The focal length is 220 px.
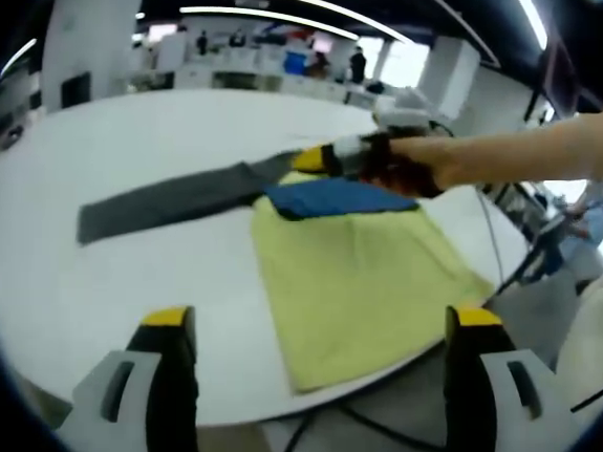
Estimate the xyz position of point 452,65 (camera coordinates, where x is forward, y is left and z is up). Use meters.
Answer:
(2.625, -2.777, 2.996)

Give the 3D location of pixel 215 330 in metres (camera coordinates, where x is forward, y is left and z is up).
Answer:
(0.189, 0.085, -0.102)

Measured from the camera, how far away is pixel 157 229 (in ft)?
0.84

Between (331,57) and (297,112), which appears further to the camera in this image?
(331,57)

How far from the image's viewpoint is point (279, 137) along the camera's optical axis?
556 millimetres

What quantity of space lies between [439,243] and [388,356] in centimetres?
25.8

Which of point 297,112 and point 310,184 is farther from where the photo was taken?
point 297,112

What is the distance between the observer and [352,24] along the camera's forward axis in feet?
14.95

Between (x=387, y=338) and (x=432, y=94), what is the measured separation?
4.77 meters

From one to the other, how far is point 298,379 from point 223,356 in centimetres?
7.1

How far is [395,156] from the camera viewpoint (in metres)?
0.24

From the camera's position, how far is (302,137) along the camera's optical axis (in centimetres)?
58.8

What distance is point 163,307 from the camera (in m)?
0.19

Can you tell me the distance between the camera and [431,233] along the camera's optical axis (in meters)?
0.38

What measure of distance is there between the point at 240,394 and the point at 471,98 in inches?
227.77

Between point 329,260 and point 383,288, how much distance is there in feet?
0.26

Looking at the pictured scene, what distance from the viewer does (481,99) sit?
3.05 meters

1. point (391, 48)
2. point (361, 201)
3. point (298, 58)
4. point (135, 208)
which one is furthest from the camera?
point (391, 48)

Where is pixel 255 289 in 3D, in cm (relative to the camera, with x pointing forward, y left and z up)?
(23.4, 5.1, -7.0)

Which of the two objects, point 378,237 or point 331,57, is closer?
point 378,237

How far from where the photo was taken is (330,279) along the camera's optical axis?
0.26 m

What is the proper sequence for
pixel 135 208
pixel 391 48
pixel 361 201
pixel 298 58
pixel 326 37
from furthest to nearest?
pixel 326 37 > pixel 391 48 > pixel 298 58 > pixel 361 201 > pixel 135 208

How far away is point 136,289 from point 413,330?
32.3 centimetres
